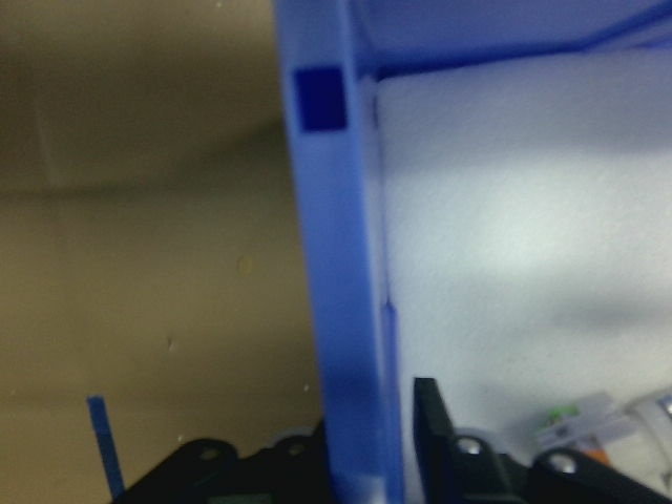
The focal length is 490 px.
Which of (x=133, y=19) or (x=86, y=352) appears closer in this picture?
(x=133, y=19)

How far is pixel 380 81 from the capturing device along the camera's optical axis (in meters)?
0.19

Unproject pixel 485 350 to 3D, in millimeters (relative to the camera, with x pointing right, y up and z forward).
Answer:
(64, -43, 214)

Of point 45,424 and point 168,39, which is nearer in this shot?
point 168,39

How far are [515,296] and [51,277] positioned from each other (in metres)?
0.22

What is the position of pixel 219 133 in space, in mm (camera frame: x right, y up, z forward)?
(-54, 53, 217)

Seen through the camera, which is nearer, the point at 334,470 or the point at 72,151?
the point at 334,470

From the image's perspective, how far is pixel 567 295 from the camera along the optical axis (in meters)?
0.20

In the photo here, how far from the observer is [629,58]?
0.18 meters

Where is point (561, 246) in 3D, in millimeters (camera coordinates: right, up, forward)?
(91, 3, 200)

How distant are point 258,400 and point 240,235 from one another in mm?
85

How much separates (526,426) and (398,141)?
13.8 centimetres

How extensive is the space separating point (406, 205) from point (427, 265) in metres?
0.03

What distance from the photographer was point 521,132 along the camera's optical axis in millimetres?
192

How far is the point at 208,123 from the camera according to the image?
217 mm

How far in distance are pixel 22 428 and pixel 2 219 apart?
0.380ft

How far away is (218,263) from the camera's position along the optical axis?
0.757 ft

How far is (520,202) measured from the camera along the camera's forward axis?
0.20 meters

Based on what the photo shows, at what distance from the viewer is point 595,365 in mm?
207

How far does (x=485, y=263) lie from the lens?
206 millimetres

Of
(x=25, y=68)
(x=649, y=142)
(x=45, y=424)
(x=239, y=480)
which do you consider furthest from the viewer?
(x=45, y=424)

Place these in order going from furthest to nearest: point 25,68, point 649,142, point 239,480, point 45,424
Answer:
point 45,424 → point 25,68 → point 649,142 → point 239,480

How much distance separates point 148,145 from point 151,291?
0.07 meters
